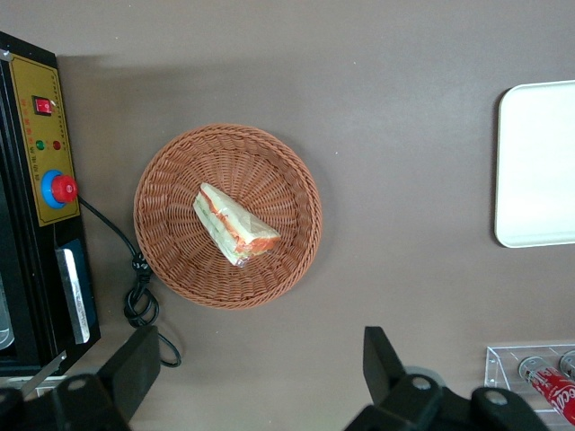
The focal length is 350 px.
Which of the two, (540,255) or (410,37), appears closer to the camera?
(410,37)

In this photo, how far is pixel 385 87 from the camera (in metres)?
0.551

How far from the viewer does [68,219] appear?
0.548m

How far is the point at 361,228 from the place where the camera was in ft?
1.953

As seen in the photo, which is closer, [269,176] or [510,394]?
[510,394]

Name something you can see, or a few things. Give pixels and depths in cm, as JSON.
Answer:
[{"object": "round brown wicker basket", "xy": [180, 268], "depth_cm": 57.9}, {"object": "cream tray", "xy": [539, 162], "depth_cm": 56.8}, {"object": "sandwich", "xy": [235, 225], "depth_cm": 48.6}]

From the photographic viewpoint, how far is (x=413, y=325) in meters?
0.629

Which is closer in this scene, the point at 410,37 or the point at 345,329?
the point at 410,37

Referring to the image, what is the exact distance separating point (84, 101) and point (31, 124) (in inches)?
4.12

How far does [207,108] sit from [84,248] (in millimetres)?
320

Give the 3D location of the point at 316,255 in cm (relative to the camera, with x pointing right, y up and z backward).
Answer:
(4.6, -6.1, -60.5)

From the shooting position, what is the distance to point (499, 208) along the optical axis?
1.910 ft

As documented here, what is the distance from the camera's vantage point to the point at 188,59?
0.545 meters

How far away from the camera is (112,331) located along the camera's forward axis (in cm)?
63.6

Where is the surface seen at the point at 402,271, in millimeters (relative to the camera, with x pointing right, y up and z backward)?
(196, -90, -609)

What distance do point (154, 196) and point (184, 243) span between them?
0.310 ft

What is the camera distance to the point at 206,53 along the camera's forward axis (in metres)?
0.543

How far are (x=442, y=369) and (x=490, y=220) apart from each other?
289 millimetres
